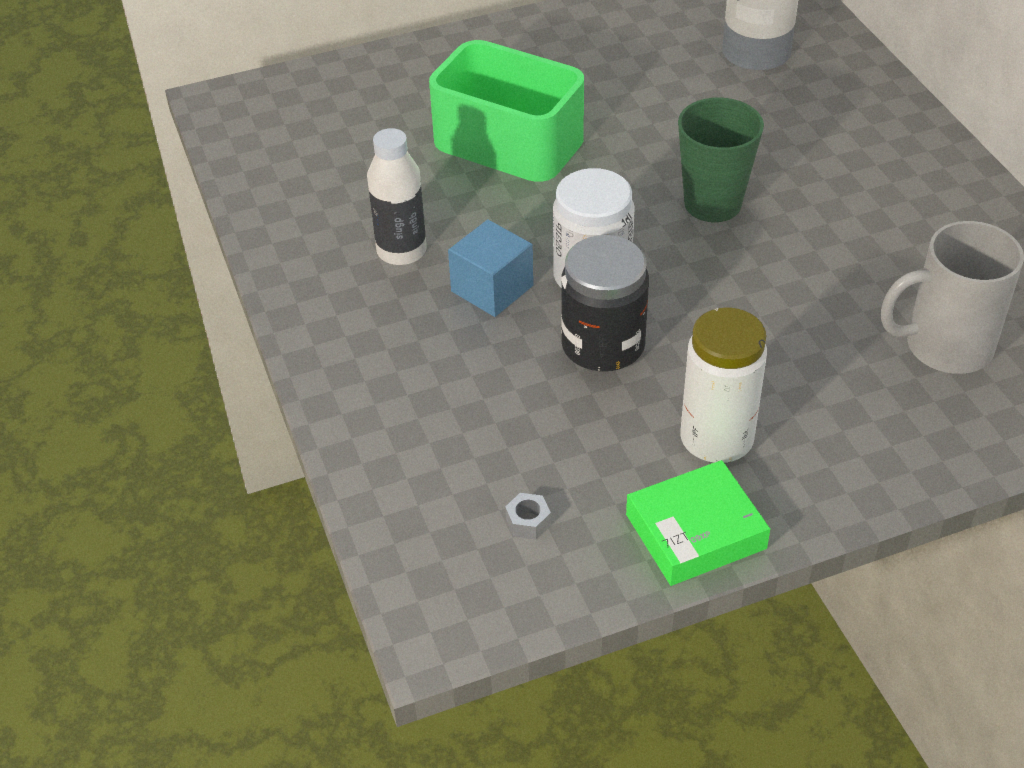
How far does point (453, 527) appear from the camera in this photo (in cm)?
117.7

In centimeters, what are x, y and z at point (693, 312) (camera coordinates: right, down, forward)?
(16.7, -6.6, 133.8)

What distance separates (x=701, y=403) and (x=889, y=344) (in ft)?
0.78

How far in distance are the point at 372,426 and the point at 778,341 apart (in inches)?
14.66

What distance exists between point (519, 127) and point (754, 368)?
421 mm

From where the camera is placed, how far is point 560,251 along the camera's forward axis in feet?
4.34

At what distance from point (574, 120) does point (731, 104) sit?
165mm

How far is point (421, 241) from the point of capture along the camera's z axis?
4.549 ft

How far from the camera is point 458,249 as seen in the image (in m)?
1.32

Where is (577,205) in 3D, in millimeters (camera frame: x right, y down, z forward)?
(58, -158, 1285)

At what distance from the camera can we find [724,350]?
1124 mm

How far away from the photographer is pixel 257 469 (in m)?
2.37

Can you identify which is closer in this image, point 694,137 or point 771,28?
point 694,137

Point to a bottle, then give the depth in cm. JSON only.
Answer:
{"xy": [396, 200], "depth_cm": 133.4}

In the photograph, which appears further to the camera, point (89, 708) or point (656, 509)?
point (89, 708)

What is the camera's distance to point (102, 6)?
3.41 meters

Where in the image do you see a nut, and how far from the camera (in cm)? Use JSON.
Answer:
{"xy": [528, 506], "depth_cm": 117.9}

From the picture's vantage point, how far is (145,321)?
2690 mm

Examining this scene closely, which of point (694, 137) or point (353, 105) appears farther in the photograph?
point (353, 105)
